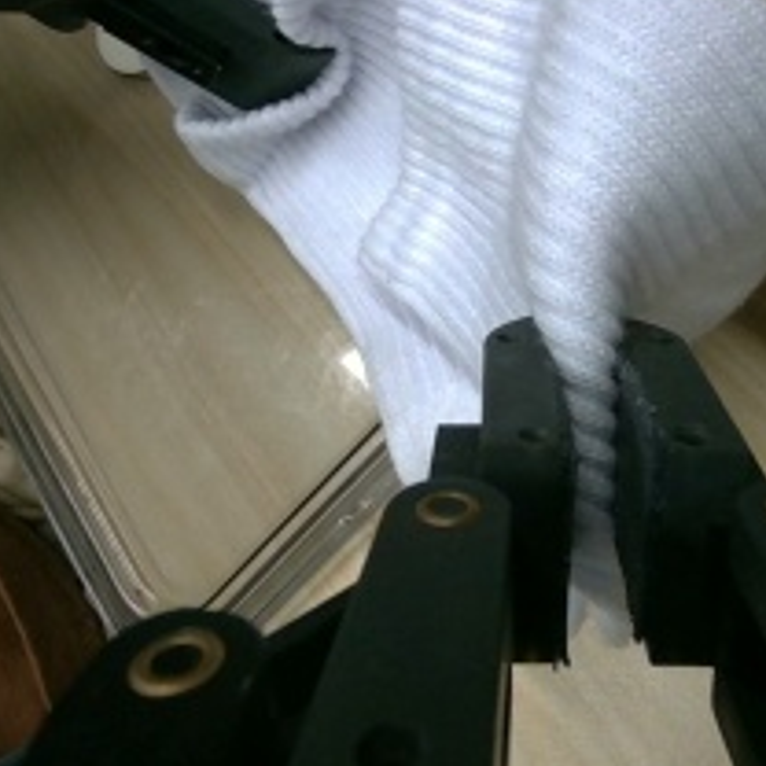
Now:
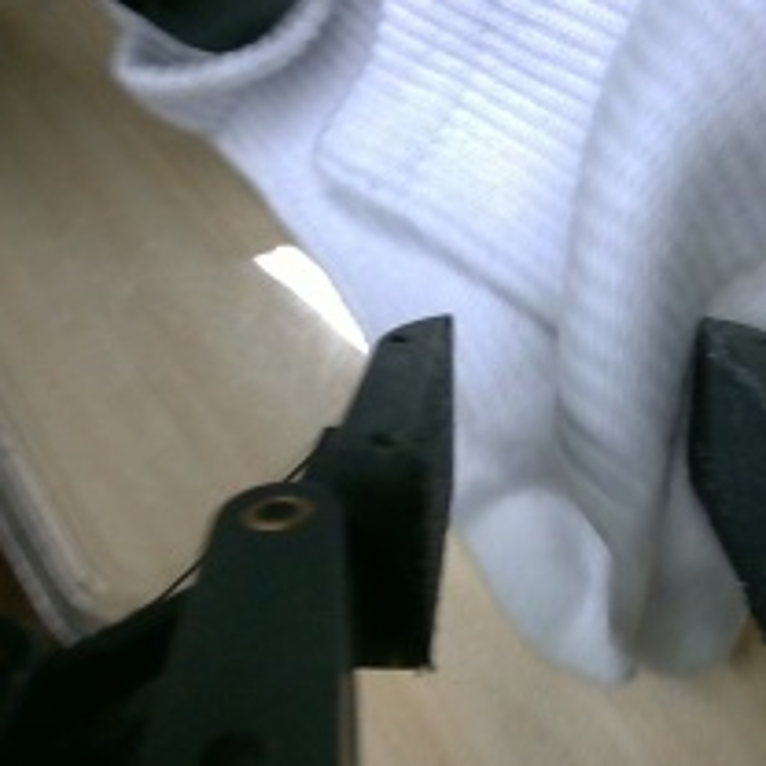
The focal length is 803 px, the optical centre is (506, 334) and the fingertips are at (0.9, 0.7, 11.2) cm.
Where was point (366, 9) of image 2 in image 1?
[376, 74]
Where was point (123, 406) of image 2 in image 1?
[174, 442]
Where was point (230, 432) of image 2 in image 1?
[265, 459]
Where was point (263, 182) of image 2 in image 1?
[289, 239]
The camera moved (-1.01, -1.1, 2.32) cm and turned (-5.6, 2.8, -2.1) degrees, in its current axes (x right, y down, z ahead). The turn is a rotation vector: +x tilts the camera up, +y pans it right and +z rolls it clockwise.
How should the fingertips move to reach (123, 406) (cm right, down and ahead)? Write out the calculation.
In image 1: (174, 442)
Lens distortion: small
With the camera's turn undone = (174, 442) rotated by (5.6, -2.8, 2.1) degrees = (127, 351)
Parallax in y = 351 − 406 = -55 px
Pixels from centre = 351 − 334 = 17 px
Depth = (focal length × move down − pixels from centre × move ahead) ÷ parallax = (803 × (-1.1) − 17 × 2.32) ÷ (-55) = (-883.3 − 39.44) ÷ (-55) = -922.74 ÷ (-55) = 16.8 cm
Right of the camera = (x − centre x) × depth ÷ focal length = (123 − 506) × 16.8 ÷ 803 = -8.0 cm
Down from the camera = (y − centre y) × depth ÷ focal length = (406 − 334) × 16.8 ÷ 803 = 1.5 cm
From the fingertips = (right, down, depth) − fingertips = (-8.0, 1.5, 16.8) − (0.9, 0.7, 11.2) = (-8.9, 0.8, 5.6) cm
If I closed now, would that point be between the fingertips? no
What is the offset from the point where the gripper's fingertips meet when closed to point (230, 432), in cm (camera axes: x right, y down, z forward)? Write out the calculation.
In image 1: (265, 459)
Lens distortion: small
With the camera's turn undone = (265, 459) rotated by (5.6, -2.8, 2.1) degrees = (221, 371)
Parallax in y = 371 − 432 = -61 px
Pixels from centre = 371 − 334 = 37 px
Depth = (focal length × move down − pixels from centre × move ahead) ÷ parallax = (803 × (-1.1) − 37 × 2.32) ÷ (-61) = (-883.3 − 85.84) ÷ (-61) = -969.14 ÷ (-61) = 15.9 cm
Right of the camera = (x − centre x) × depth ÷ focal length = (230 − 506) × 15.9 ÷ 803 = -5.5 cm
Down from the camera = (y − centre y) × depth ÷ focal length = (432 − 334) × 15.9 ÷ 803 = 1.9 cm
From the fingertips = (right, down, depth) − fingertips = (-5.5, 1.9, 15.9) − (0.9, 0.7, 11.2) = (-6.4, 1.2, 4.7) cm
If I closed now, would that point be between the fingertips? no
